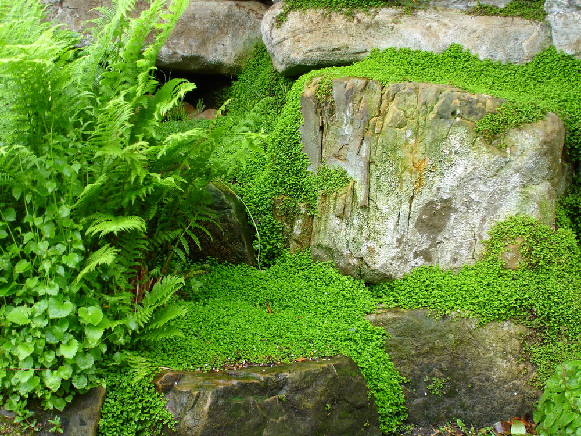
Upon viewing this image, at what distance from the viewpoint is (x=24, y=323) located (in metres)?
3.36

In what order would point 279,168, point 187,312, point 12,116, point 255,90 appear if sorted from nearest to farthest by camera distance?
point 12,116
point 187,312
point 279,168
point 255,90

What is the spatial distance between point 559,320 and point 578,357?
0.35 m

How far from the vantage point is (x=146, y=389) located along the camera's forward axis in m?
3.63

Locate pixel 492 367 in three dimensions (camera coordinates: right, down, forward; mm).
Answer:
(1815, 1345, 4590)

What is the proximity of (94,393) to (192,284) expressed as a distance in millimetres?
1433

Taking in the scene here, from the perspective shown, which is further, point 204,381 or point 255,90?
point 255,90

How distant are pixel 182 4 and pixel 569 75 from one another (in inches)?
170

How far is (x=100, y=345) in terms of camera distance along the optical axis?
3.60m

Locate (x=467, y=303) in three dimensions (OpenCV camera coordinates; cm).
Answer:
(165, 79, 474)

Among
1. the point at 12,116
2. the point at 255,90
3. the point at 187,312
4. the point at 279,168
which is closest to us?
the point at 12,116

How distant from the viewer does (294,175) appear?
5484 millimetres

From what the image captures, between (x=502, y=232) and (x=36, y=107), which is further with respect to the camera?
(x=502, y=232)

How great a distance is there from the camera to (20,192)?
3490mm

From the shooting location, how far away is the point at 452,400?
454 cm

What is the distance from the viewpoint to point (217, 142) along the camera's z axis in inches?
166

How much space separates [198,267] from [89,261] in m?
1.57

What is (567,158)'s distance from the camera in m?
5.32

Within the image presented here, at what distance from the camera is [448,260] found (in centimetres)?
507

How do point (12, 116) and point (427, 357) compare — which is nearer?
point (12, 116)

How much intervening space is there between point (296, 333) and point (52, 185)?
89.4 inches

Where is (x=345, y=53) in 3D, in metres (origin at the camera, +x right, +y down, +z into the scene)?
(0.67, -2.01, 6.22)

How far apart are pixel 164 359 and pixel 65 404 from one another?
0.74 metres
